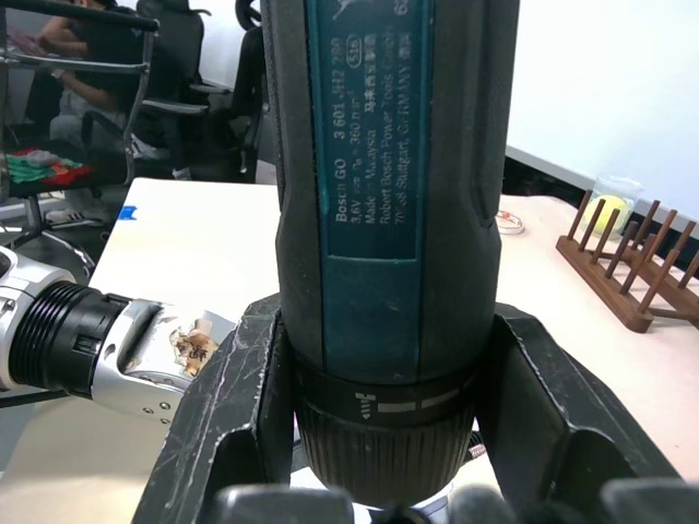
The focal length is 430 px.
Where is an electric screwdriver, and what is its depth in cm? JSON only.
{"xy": [389, 93], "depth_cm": 5.5}
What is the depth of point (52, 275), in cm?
22.2
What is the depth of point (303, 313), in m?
0.068
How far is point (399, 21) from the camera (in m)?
0.053
